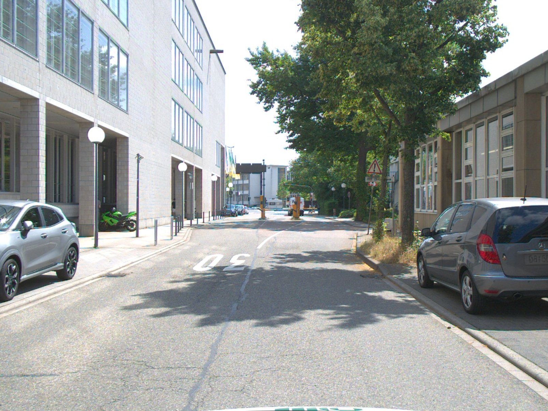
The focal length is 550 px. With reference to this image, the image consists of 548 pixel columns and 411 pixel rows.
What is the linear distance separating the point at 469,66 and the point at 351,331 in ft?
26.7

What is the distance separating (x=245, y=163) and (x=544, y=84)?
45212 millimetres

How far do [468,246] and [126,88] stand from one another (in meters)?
24.9

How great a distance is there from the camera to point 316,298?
30.2ft

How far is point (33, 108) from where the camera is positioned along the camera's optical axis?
738 inches

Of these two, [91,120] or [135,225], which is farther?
[135,225]

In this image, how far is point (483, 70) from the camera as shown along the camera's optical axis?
13072mm

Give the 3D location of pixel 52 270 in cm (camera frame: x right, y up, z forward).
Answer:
(-423, -119, 1074)

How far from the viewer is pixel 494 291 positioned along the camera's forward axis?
7.33 m

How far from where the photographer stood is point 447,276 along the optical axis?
912cm

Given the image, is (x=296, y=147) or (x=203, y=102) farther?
(x=203, y=102)

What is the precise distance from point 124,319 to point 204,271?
554 centimetres

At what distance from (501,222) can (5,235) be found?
754 centimetres

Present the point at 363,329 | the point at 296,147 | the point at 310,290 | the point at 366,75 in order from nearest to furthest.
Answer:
the point at 363,329 < the point at 310,290 < the point at 366,75 < the point at 296,147

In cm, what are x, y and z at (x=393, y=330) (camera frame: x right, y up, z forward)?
(149, -149, 688)

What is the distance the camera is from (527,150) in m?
14.4

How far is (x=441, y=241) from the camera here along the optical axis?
901 cm

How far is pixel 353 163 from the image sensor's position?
5352cm

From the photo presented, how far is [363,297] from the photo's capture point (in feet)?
30.7

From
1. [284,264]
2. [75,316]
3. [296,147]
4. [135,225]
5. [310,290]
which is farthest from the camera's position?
[296,147]

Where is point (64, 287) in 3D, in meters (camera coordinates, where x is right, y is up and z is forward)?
(-3.91, -1.46, 10.48)

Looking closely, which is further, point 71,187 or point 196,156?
point 196,156

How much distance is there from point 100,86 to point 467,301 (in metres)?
22.3
